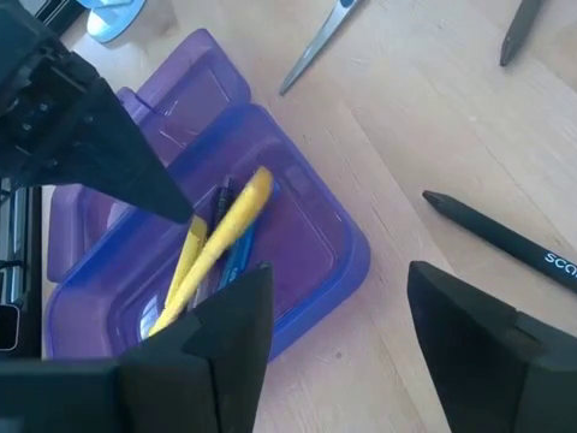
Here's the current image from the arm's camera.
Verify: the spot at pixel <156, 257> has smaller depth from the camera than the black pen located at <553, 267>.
Nope.
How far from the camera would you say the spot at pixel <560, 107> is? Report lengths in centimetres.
17.9 cm.
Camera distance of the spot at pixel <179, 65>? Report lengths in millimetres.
352 mm.
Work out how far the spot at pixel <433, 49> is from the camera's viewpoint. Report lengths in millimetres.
228 mm.
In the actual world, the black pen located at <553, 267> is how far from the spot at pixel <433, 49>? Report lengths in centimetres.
14.2 cm.
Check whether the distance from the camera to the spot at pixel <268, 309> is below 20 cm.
Yep.
